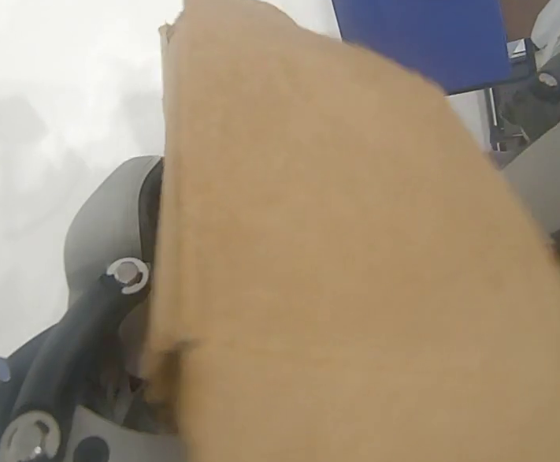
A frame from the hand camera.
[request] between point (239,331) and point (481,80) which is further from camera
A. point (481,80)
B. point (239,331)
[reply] A. point (481,80)
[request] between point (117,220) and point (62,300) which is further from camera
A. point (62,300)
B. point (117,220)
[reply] A. point (62,300)
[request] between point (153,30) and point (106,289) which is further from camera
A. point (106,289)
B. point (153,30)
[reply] B. point (153,30)
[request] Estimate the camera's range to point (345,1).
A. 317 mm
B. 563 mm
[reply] B. 563 mm
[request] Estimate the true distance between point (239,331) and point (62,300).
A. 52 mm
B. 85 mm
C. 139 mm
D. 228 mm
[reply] D. 228 mm
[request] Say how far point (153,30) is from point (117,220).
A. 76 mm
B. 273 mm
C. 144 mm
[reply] B. 273 mm
